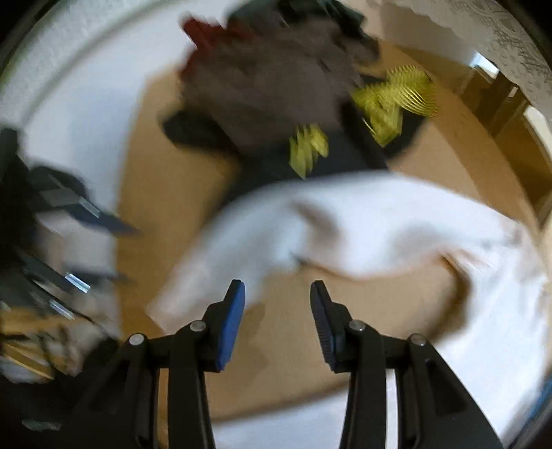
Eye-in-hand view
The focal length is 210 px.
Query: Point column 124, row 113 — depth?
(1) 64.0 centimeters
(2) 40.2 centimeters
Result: 2
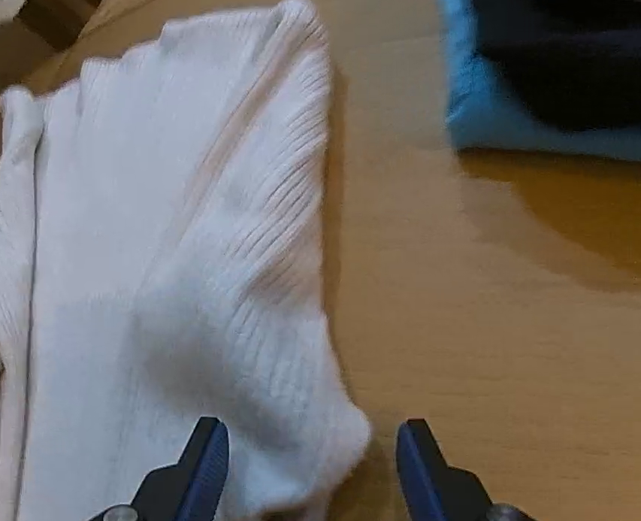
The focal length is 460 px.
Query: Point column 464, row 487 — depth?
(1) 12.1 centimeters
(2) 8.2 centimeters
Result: 2
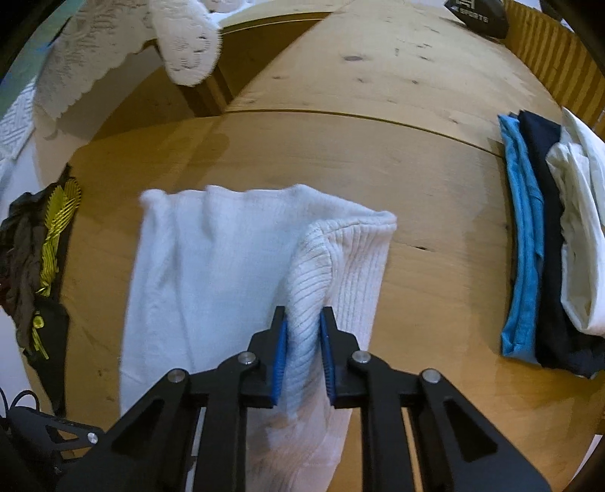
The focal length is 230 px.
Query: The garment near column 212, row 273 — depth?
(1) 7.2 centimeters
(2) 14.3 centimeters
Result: 2
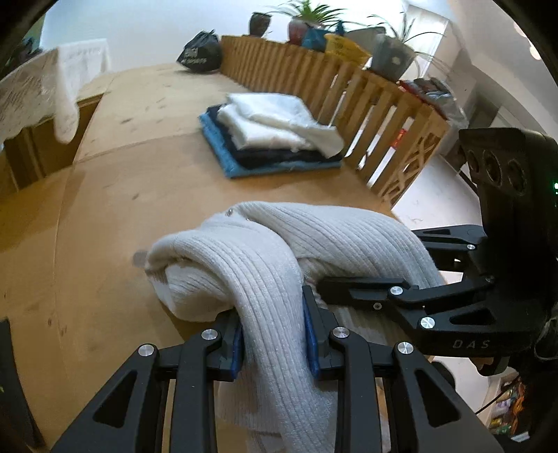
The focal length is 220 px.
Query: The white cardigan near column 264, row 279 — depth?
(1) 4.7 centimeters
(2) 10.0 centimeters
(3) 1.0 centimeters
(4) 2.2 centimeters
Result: 2
